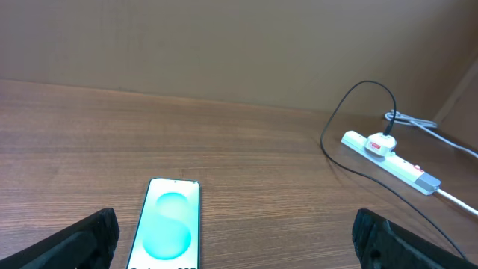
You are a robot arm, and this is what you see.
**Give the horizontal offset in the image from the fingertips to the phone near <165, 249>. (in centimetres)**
7.6 centimeters to the left

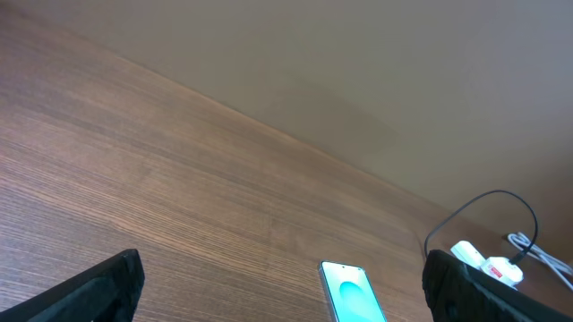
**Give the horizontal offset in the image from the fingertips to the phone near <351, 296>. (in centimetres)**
7.4 centimeters to the right

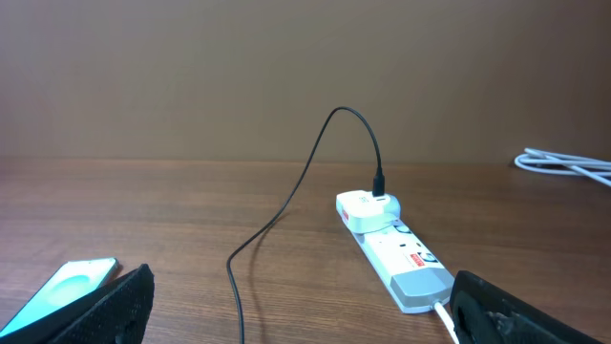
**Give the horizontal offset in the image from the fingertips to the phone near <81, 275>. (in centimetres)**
25.7 centimeters to the left

